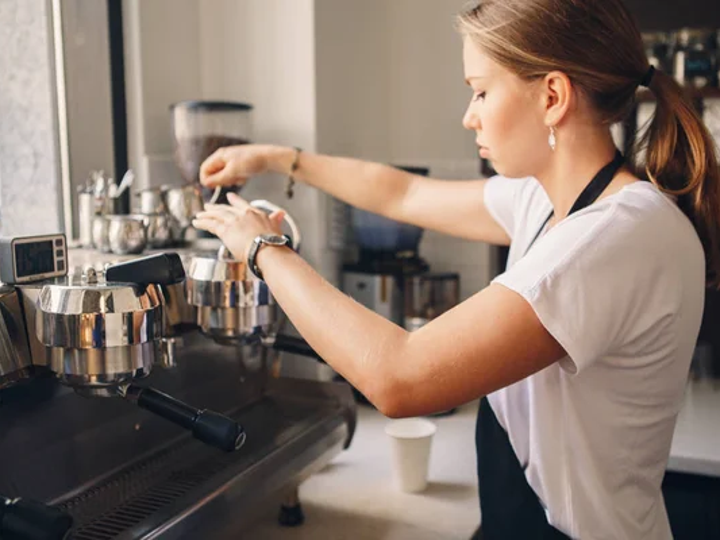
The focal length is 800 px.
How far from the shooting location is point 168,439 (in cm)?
117

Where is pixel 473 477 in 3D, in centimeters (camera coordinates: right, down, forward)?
(20, 37, 142)

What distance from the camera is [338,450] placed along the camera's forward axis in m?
1.27

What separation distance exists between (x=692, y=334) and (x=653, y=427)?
0.13 meters

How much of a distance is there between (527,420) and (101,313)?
1.82ft

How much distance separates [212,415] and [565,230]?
0.43 m

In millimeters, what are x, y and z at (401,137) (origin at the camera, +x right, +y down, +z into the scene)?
(121, -384, 2297)

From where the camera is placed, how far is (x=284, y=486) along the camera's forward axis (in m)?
1.09

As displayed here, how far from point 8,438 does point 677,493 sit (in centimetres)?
128

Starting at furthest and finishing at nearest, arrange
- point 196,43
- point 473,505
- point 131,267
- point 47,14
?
point 196,43 > point 47,14 > point 473,505 > point 131,267

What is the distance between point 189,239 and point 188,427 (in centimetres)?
83

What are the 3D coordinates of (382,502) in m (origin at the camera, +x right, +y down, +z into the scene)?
(0.04, 0.38, 1.31)

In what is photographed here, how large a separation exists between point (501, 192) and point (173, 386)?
611 millimetres

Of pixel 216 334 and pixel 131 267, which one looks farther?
pixel 216 334

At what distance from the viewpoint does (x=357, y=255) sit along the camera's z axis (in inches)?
82.8

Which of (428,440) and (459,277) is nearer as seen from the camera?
(428,440)

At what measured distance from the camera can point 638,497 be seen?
98 cm

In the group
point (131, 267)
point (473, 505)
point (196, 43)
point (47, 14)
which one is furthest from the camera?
point (196, 43)

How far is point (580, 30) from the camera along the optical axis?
91 centimetres

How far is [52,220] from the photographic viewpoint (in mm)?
1584

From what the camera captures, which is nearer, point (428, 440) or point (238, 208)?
point (238, 208)

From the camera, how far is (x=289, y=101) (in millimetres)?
1905

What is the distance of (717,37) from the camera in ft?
6.44
